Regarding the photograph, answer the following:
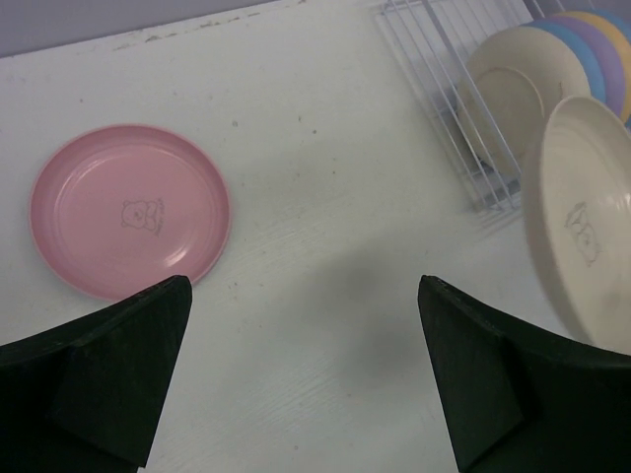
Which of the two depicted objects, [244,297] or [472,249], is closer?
[244,297]

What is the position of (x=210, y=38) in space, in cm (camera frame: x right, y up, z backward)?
(-14.7, 27.7, -52.2)

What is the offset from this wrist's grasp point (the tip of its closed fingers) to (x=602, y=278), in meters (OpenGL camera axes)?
(0.234, -0.013, -0.156)

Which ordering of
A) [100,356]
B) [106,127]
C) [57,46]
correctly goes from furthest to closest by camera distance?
[57,46]
[106,127]
[100,356]

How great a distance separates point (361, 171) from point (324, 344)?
0.24 meters

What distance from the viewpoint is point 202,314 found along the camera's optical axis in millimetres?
443

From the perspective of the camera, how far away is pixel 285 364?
1.510 feet

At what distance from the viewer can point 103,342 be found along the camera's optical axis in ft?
0.29

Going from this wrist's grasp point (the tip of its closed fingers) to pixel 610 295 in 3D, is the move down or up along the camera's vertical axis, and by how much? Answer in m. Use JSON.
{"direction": "down", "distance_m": 0.026}

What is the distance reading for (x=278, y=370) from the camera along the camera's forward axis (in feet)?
1.50

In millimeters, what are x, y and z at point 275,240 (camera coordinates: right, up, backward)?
(-54, 1, -489)

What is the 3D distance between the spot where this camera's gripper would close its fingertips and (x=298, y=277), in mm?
340

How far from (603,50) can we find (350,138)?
0.32m

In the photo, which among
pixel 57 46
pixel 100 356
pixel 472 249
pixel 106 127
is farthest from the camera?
pixel 472 249

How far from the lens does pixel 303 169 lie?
20.54 inches

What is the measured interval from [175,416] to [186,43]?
46.3 cm

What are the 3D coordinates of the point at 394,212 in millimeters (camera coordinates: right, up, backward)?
(110, 42, -552)

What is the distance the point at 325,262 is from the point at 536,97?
0.33 m

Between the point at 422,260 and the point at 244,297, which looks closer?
the point at 244,297

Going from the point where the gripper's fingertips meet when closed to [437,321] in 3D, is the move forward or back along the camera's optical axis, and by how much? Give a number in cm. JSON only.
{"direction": "back", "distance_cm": 2.3}

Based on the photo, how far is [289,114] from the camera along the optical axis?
1.749ft

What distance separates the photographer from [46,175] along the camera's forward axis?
39.8 cm

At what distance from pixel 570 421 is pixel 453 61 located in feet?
2.30

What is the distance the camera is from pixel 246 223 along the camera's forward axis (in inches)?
19.00

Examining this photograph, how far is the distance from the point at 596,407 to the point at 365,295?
458mm

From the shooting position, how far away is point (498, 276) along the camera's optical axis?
58.4 cm

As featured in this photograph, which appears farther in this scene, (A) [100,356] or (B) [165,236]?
(B) [165,236]
